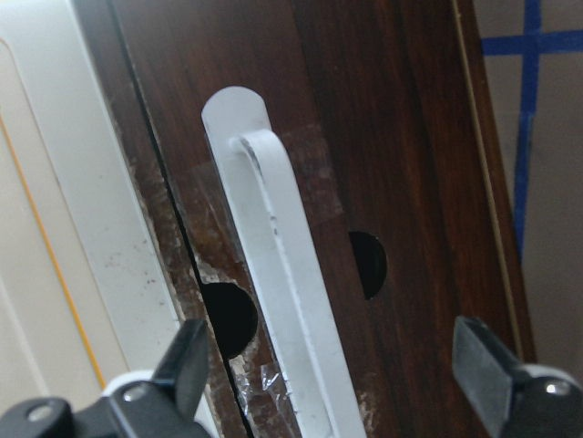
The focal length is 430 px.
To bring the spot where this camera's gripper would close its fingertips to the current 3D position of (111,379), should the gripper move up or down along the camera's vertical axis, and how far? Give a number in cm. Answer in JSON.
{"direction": "down", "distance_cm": 3.3}

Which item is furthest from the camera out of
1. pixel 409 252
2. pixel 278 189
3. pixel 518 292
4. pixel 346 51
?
pixel 518 292

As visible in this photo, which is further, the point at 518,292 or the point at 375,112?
the point at 518,292

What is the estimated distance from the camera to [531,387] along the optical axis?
100 mm

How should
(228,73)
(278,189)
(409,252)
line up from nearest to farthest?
(278,189), (228,73), (409,252)

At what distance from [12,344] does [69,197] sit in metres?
0.06

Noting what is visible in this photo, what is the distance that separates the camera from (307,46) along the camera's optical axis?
0.20m

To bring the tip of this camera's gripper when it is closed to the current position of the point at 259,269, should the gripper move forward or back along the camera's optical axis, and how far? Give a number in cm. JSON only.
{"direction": "forward", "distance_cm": 3.5}

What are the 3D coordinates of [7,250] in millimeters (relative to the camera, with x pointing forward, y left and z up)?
(170, 117, -13)

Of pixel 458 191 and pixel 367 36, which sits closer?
pixel 367 36

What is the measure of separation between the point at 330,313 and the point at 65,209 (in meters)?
0.12

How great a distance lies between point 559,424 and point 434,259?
6.60 inches

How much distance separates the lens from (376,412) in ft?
0.77

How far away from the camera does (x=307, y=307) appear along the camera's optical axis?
174mm

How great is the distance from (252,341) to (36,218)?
107mm

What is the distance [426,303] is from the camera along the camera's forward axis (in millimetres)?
244

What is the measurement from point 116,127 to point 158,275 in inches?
2.62

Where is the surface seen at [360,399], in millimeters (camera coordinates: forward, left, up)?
(229, -33, -98)

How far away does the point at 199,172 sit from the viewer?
0.616ft

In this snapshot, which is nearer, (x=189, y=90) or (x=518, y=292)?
(x=189, y=90)

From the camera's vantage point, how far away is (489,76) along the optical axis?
24.6 centimetres

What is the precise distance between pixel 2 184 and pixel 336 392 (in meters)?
0.16

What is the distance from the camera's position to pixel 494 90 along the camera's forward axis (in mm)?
246

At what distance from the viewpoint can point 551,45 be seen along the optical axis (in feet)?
0.69

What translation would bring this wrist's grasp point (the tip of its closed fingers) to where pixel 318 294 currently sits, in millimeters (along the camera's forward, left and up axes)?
(16, 3, 7)

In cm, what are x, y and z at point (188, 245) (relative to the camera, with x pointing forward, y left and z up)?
(19.0, 4.9, -1.3)

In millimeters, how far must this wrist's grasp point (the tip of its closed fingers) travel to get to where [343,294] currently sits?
63
